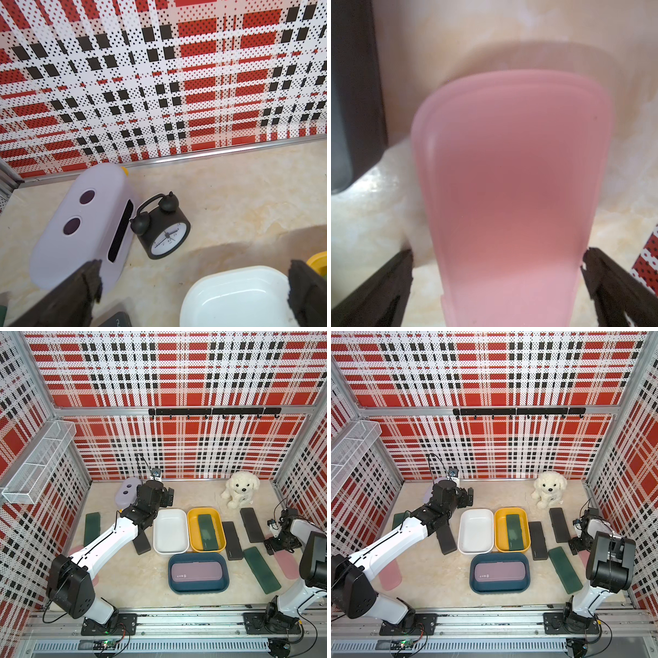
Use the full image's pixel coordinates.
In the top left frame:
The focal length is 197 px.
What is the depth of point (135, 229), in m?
0.310
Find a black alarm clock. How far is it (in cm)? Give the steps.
Location: (163, 229)
Edges: (138, 238), (183, 213)
Size in the image = sqrt((183 - 138)^2 + (238 - 213)^2) = 51 px
True size ≈ 8.3 cm
Distance = focal length * true size / size in the image = 197 * 8.3 / 51 = 32.1 cm
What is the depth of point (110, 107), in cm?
43.8
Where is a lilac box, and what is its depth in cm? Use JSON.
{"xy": [84, 226], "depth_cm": 29.4}
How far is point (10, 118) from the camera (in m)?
0.421
